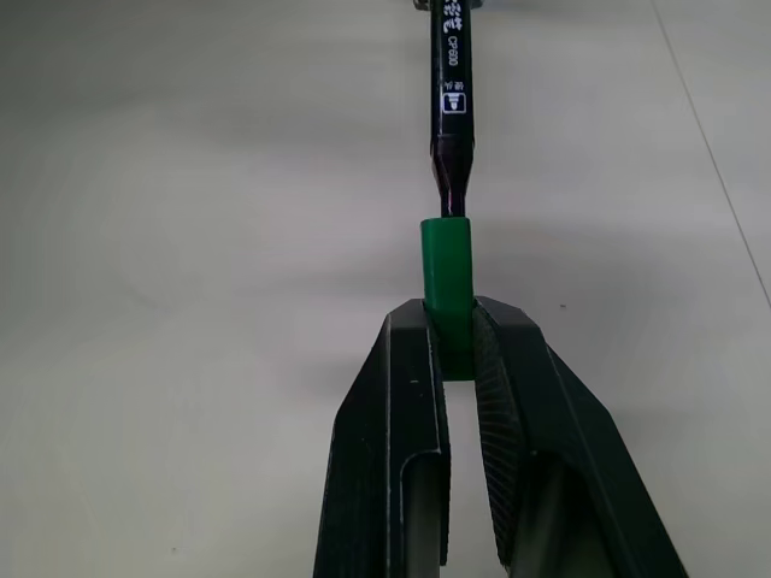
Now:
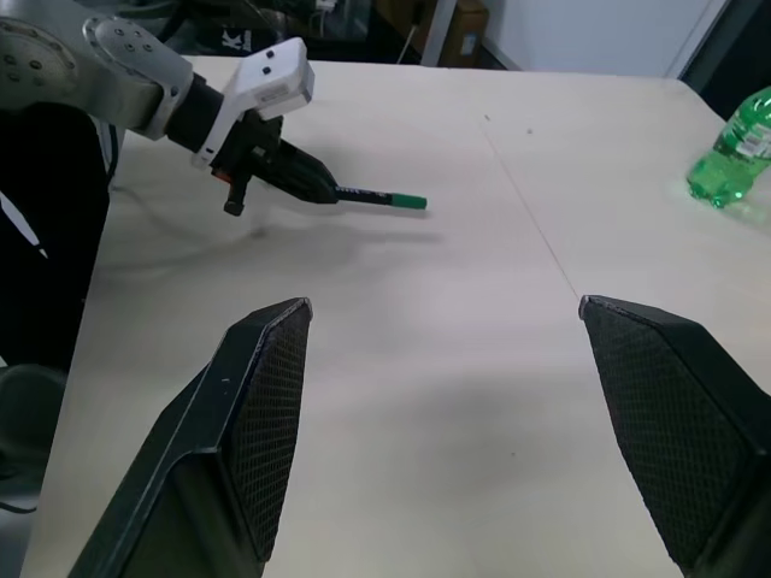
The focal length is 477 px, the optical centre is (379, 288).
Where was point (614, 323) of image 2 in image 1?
on the gripper
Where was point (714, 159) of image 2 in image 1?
out of view
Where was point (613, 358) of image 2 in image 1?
on the gripper
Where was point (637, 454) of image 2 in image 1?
on the gripper
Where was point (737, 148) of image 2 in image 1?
out of view
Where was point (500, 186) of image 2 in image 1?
out of view
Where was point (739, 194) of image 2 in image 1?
out of view
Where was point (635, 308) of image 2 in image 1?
on the gripper
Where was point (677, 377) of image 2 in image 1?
on the gripper
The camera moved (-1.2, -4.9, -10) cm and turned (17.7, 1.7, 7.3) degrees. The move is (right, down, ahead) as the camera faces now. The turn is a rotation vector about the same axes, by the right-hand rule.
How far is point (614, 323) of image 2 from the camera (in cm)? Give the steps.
Match in image 1: it moves with the camera, so can't triangulate
Estimated depth ≈ 8.9 cm
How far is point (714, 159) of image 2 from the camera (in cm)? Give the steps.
Match in image 1: out of view, so can't triangulate
Estimated depth ≈ 53.4 cm
